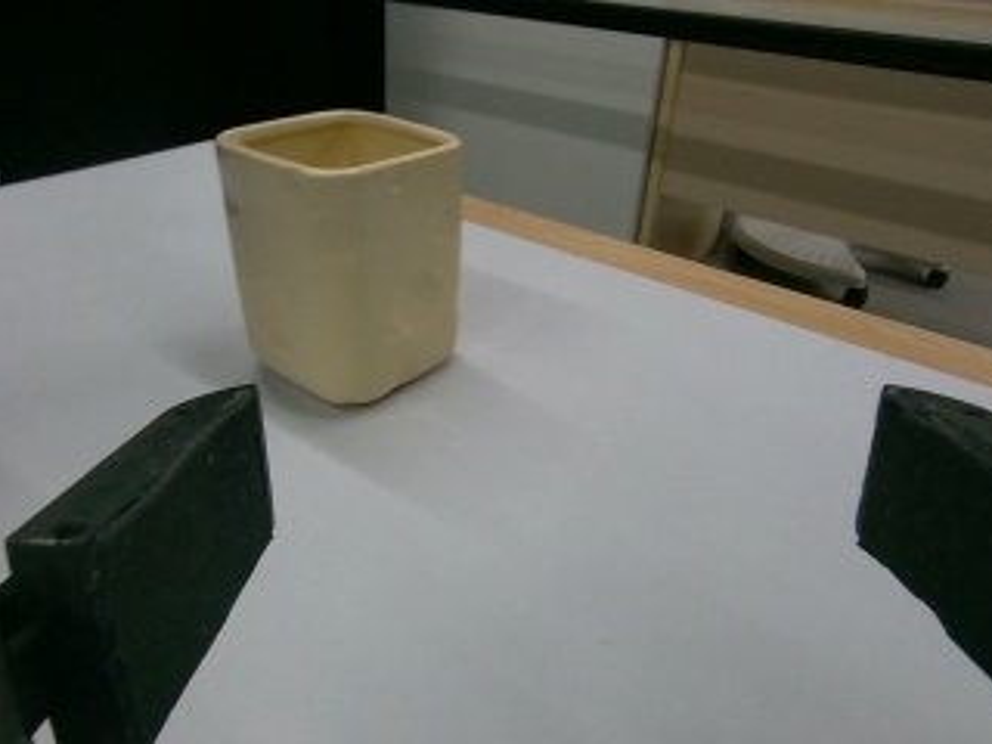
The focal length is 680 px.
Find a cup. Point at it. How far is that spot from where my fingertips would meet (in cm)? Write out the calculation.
Where the fingertips would meet: at (557, 410), depth: about 11.2 cm
Cup: at (339, 178), depth: about 24.0 cm
Forward = object depth - fingertip depth = 24.0 - 11.2 = 12.8 cm
Right of the fingertips: about -6.8 cm
Down from the fingertips: about -7.5 cm
Total distance = sqrt(forward^2 + right^2 + down^2) = sqrt(12.8^2 + (-6.8)^2 + (-7.5)^2) = 16.3 cm
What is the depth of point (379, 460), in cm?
27.7
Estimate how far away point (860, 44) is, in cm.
91.4
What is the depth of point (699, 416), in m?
0.313
